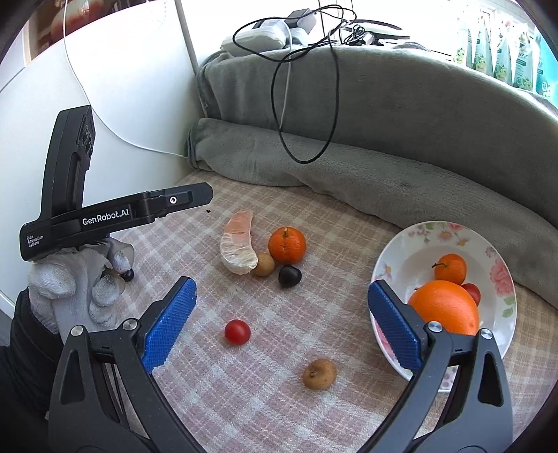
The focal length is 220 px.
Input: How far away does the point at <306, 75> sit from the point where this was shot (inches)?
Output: roughly 9.1 inches
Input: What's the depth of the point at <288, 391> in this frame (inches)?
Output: roughly 5.6 inches
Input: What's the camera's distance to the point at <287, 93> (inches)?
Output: roughly 10.4 inches
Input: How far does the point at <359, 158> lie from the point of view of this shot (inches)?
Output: roughly 9.3 inches
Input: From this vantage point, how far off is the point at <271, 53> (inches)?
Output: roughly 9.3 inches
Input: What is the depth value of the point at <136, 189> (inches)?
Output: roughly 13.7 inches
